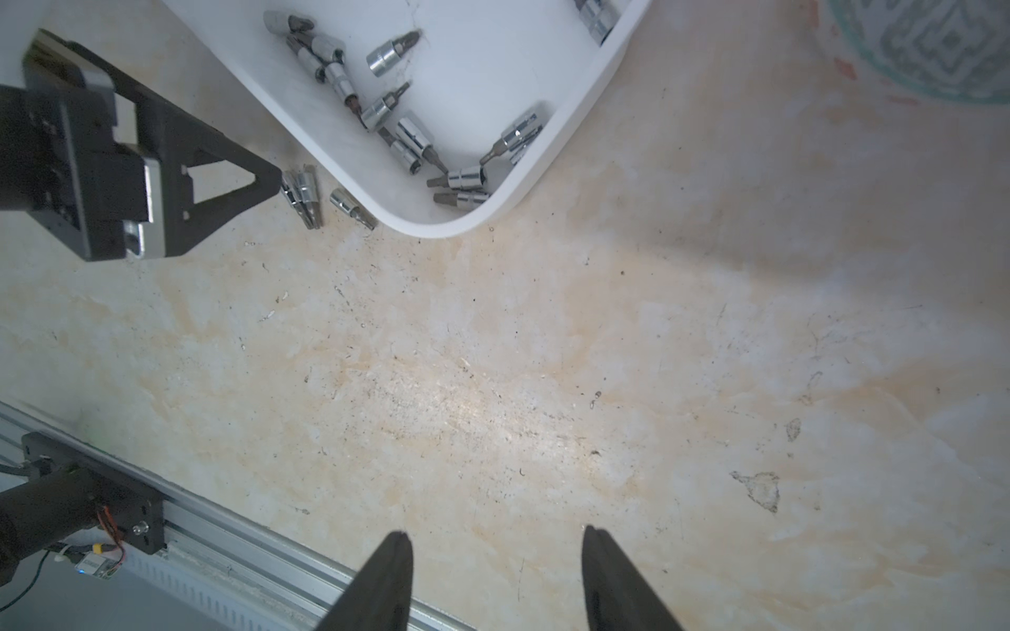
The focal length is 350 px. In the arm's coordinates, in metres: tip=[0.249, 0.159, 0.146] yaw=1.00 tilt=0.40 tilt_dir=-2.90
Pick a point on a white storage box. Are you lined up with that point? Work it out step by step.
White storage box: pixel (500, 56)
Spot straight below the gripper: (563, 377)
Gap right in the image ≈ -0.041 m
Gap up in the image ≈ 0.172 m
Image right, in the arm's axes = (cos(yaw), sin(yaw)) = (cos(1.00), sin(1.00)) = (0.540, 0.841)
Image up, in the arm's axes = (-sin(yaw), cos(yaw)) = (-0.841, 0.540)
Move = gap right · image right + gap up · image up = -0.041 · (0.540, 0.841) + 0.172 · (-0.841, 0.540) = (-0.167, 0.058) m
Target = tip + move = (0.249, 0.159) + (-0.167, 0.058) = (0.082, 0.217) m
Distance to move = √((-0.167)² + 0.058²) = 0.177 m
Lined up (within 0.02 m)? 0.177 ≥ 0.02, so no
